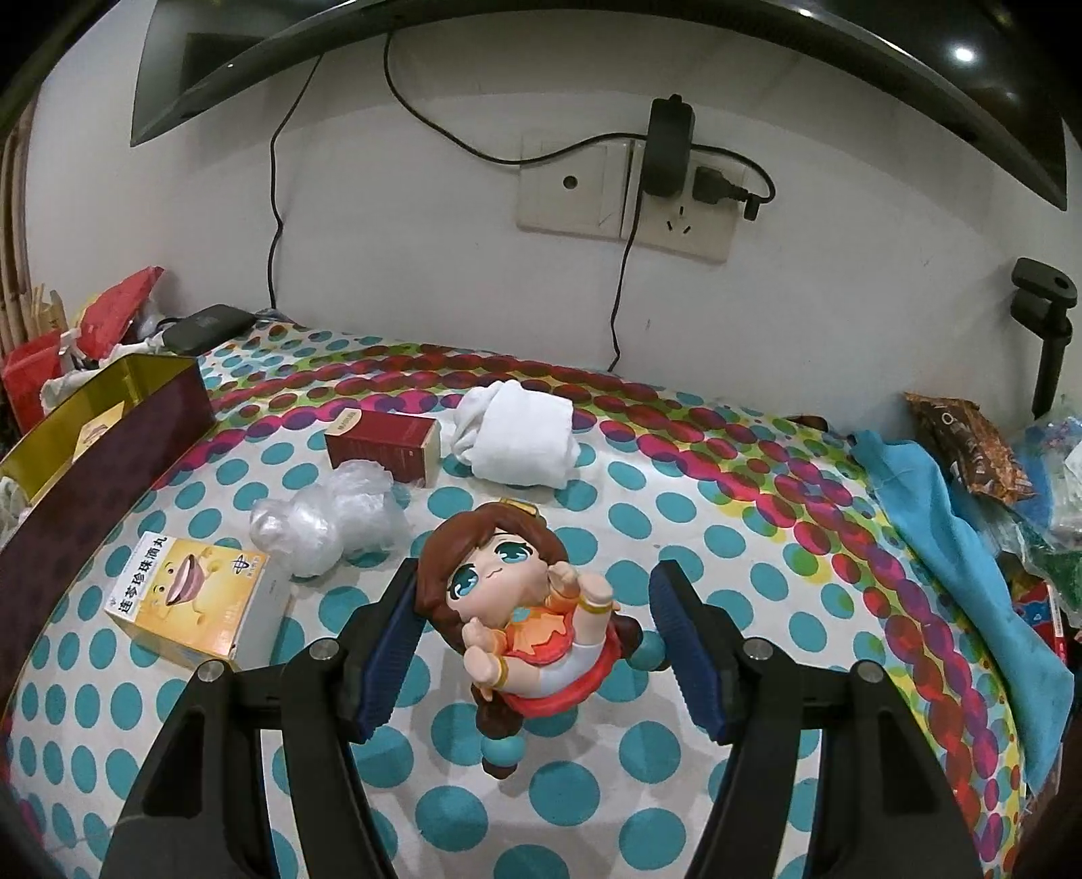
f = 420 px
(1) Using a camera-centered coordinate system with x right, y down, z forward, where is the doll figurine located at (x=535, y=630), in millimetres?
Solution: [-1, 36, 82]
